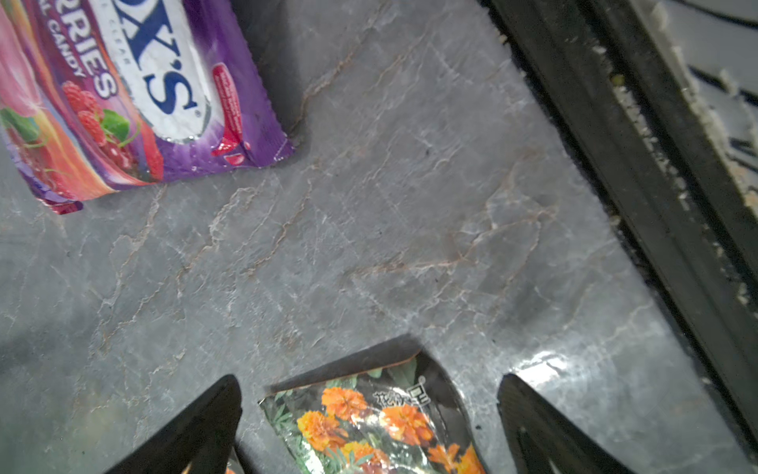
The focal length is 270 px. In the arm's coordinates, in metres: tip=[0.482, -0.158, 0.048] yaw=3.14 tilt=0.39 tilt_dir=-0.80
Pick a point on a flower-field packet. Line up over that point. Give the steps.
Flower-field packet: pixel (380, 420)
Where the gripper would land: (392, 337)
Gap right in the image ≈ -0.004 m
Gap up in the image ≈ -0.041 m
Image right, in the arm's axes = (cos(yaw), sin(yaw)) = (cos(3.14), sin(3.14)) = (-1.000, 0.002)
Image up, in the arm's axes = (-sin(yaw), cos(yaw)) = (-0.002, -1.000)
Move = gap right × image right + gap up × image up = -0.004 × (-1.000, 0.002) + (-0.041) × (-0.002, -1.000) = (0.004, 0.041) m
Goal = tip + move = (0.482, -0.158) + (0.004, 0.041) = (0.486, -0.117) m
Length of the move = √(0.004² + 0.041²) = 0.041 m
Lined up before moving (within 0.02 m)? 0.041 ≥ 0.02, so no
